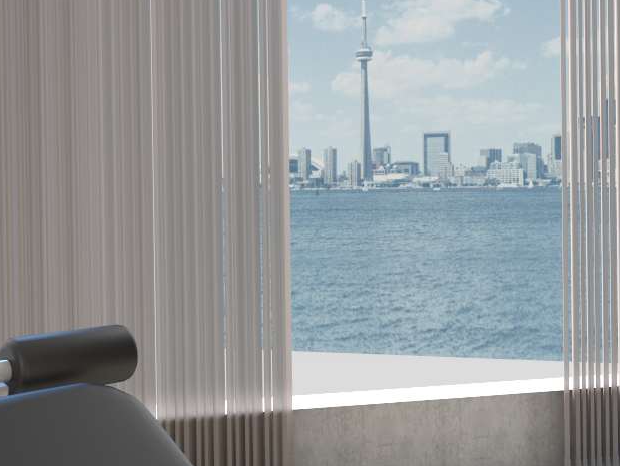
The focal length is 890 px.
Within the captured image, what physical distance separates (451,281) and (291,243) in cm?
604

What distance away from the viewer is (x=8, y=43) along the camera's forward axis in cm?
246

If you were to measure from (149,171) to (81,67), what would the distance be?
0.36 metres

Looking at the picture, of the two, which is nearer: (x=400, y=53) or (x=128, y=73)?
(x=128, y=73)

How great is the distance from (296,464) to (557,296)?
29.3m

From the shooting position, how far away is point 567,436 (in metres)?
2.95

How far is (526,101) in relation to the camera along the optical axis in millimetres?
30759

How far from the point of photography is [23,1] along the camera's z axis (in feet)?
8.11

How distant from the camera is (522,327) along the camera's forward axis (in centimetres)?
3116

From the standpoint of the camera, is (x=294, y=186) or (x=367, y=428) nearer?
(x=367, y=428)

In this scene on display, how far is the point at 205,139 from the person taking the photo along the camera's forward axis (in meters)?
2.63

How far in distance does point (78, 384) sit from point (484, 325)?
31.2 m

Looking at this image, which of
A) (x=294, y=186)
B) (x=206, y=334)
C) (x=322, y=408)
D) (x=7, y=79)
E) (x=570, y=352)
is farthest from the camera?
(x=294, y=186)

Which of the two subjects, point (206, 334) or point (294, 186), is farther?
point (294, 186)

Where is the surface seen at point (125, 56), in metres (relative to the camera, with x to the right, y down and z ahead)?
(-0.54, -0.51, 2.56)

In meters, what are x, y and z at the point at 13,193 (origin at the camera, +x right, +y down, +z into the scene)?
(-0.84, -0.11, 2.49)

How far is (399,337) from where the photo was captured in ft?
106

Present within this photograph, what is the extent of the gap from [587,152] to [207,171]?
4.15 ft

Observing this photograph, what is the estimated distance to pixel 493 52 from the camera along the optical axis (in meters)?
31.0

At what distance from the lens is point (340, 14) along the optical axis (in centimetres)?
3235

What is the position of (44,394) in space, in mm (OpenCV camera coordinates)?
(-333, 202, 1117)

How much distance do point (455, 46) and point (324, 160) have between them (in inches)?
245

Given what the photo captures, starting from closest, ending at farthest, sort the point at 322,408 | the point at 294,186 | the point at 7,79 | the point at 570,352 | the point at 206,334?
the point at 7,79 → the point at 206,334 → the point at 322,408 → the point at 570,352 → the point at 294,186
